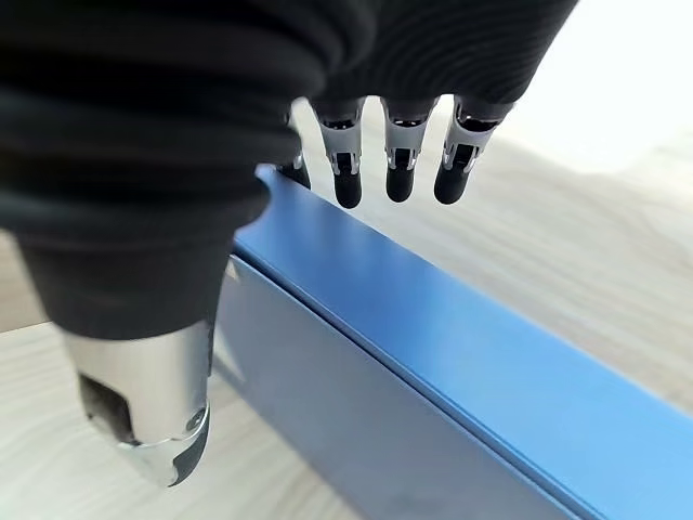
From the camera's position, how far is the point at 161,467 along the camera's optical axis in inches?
3.23

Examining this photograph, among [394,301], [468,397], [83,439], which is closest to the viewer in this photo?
[468,397]

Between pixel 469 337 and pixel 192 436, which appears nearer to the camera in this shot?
pixel 192 436

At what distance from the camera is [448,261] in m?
0.25

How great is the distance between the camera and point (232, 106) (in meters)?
0.05

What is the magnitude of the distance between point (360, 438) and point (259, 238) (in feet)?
0.31

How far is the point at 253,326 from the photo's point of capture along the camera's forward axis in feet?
0.52

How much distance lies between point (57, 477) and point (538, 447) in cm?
26.9

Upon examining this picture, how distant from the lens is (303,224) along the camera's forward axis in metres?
0.13

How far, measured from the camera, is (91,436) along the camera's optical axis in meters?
0.24

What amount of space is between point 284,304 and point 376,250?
0.04m

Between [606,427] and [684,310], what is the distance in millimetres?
160

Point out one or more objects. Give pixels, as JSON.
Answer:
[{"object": "pale wooden shelf", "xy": [606, 237]}, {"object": "blue folder", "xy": [455, 359]}]

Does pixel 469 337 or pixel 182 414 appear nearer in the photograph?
pixel 182 414

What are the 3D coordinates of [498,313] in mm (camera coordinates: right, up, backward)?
(54, -12, -110)

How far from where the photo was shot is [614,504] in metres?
0.08

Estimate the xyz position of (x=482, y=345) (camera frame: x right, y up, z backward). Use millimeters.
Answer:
(46, -21, -103)

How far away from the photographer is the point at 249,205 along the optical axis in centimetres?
6.0
